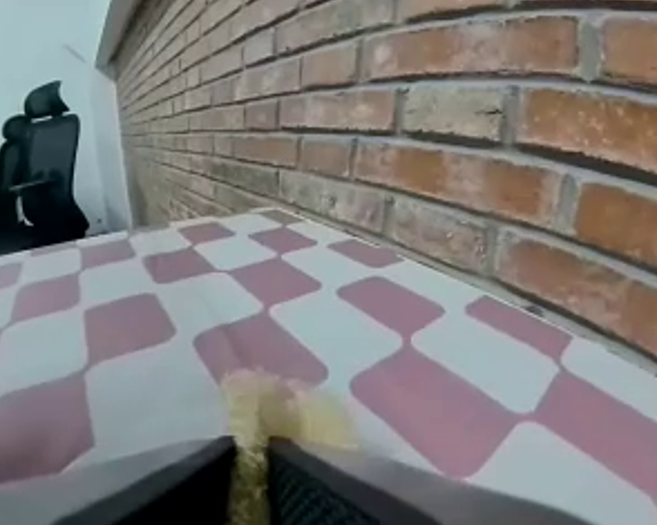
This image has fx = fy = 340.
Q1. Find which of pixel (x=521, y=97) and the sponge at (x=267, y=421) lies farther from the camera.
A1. pixel (x=521, y=97)

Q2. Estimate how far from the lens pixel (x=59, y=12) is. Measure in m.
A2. 1.630 m

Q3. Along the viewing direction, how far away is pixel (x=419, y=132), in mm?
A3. 344 mm

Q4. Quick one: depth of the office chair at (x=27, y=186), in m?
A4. 1.172 m

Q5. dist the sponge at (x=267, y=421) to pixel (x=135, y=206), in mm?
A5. 2390 mm

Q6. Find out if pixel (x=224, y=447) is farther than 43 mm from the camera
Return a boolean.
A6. true

